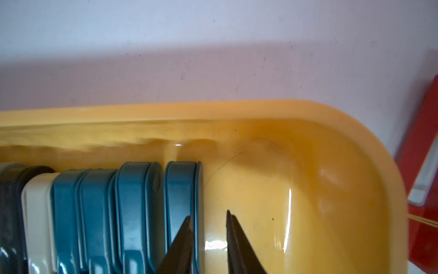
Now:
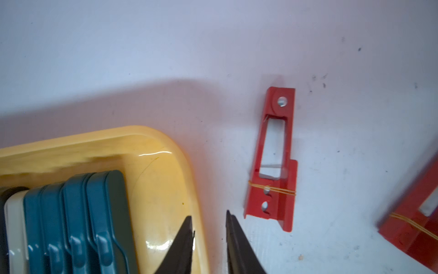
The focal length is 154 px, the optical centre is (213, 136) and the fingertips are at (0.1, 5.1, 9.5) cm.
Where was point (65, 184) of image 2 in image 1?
[116, 173]
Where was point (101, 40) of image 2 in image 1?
out of view
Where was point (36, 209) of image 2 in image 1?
[70, 204]
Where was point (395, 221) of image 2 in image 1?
out of view
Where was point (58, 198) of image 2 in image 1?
[106, 192]
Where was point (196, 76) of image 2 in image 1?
[318, 40]
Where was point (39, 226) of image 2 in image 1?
[75, 229]
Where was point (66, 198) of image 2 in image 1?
[118, 194]
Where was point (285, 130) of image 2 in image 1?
out of view
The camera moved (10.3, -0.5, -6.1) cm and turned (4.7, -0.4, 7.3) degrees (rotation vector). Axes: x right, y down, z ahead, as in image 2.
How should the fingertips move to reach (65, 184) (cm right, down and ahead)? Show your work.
Same point in image 1: (116, 173)
Lens distortion: small
Without the rotation = (116, 173) rotated by (-4.7, 0.4, -7.3) degrees = (121, 199)
Parallax in x = 121 - 65 = 56 px
Pixels from centre = 121 - 213 = -92 px
Depth = (focal length · move right - pixels from centre · move ahead) / parallax = (154 · 10.3 - (-92) · (-6.1)) / 56 = (1586.2 - 561.2) / 56 = 1025 / 56 = 18.3 cm
Right of the camera ≈ -17.8 cm
Down from the camera ≈ 5.3 cm
From the fingertips = (right, down, depth) - fingertips = (-17.8, 5.3, 18.3) - (0.1, 5.1, 9.5) = (-17.9, 0.2, 8.8) cm
Would the fingertips close on that exact spot? no
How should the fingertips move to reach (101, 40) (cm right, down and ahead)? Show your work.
Same point in image 1: out of view, so can't triangulate
Depth by eye ≈ 21.0 cm
Right of the camera ≈ -15.4 cm
Down from the camera ≈ -12.4 cm
From the fingertips = (right, down, depth) - fingertips = (-15.4, -12.4, 21.0) - (0.1, 5.1, 9.5) = (-15.5, -17.5, 11.5) cm
Would the fingertips close on that exact spot? no
